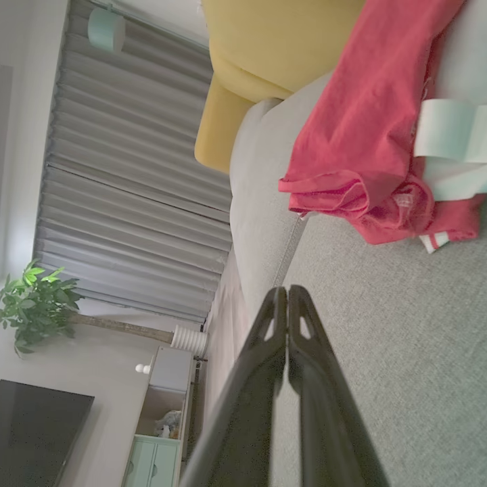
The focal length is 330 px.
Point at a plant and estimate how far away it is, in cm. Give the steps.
Pixel: (32, 304)
Edge pixels: (30, 351), (44, 268)
Apparent span = sqrt((44 - 30)**2 + (351 - 268)**2) = 84 px
Physical span ~ 78.2 cm
Depth = focal length * physical span / apparent span = 330 * 78.2 / 84 = 307.2 cm
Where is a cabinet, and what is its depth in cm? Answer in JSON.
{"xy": [161, 406], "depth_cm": 276.4}
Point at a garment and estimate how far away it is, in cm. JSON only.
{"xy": [391, 134], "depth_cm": 16.6}
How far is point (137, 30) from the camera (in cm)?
296.1
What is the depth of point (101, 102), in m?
3.14
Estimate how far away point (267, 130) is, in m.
1.05
